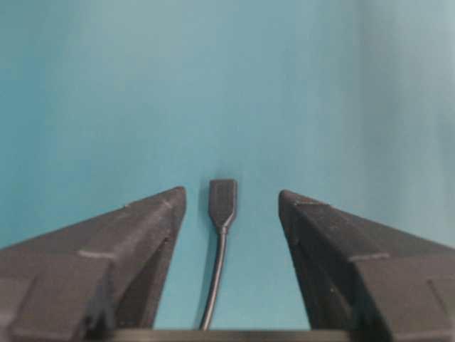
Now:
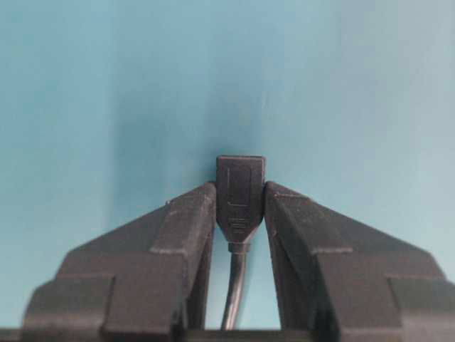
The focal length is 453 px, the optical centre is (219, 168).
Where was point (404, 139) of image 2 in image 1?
[341, 182]
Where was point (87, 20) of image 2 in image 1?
[160, 115]
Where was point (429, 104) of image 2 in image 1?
[354, 163]
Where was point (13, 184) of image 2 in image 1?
[107, 202]
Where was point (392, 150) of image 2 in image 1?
[334, 189]
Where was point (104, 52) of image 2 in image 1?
[168, 131]
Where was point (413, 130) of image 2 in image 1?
[345, 177]
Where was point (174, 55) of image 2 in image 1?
[207, 134]
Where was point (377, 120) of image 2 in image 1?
[324, 171]
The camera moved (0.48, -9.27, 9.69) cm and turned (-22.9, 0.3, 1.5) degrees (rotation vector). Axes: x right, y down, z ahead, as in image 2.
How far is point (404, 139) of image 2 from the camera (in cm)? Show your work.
In image 1: (341, 182)
Lens distortion: small
Corrected for the turn = (341, 182) rotated by (22.9, -0.3, -1.5) degrees = (345, -10)
Shift in y = -10 - 139 = -149 px
Pixels from centre = -10 - 168 = -178 px
Depth = (focal length * move down - pixels from centre * move ahead) / shift = (453 * (-9.27) - (-178) * 9.69) / (-149) = (-4199.31 - (-1724.82)) / (-149) = -2474.49 / (-149) = 16.6 cm
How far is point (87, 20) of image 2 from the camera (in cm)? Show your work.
In image 1: (160, 115)
Lens distortion: small
Corrected for the turn = (160, 115) rotated by (22.9, -0.3, -1.5) degrees = (145, -87)
Shift in y = -87 - 20 = -107 px
Pixels from centre = -87 - 168 = -255 px
Depth = (focal length * move down - pixels from centre * move ahead) / shift = (453 * (-9.27) - (-255) * 9.69) / (-107) = (-4199.31 - (-2470.95)) / (-107) = -1728.36 / (-107) = 16.2 cm
